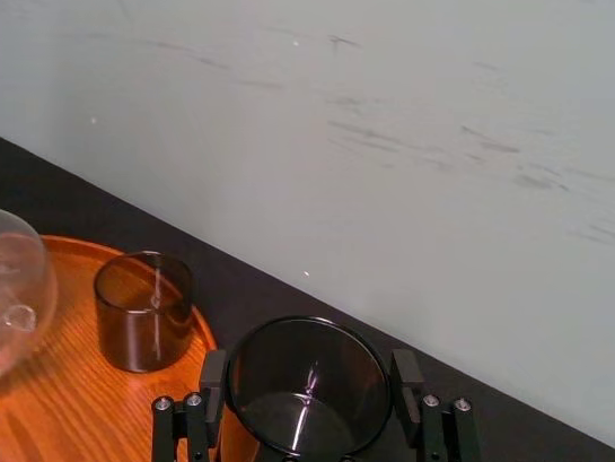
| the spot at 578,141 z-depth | 11.4 inches. |
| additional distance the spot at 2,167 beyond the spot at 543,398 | 6.7 inches. |
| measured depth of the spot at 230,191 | 17.4 inches. |
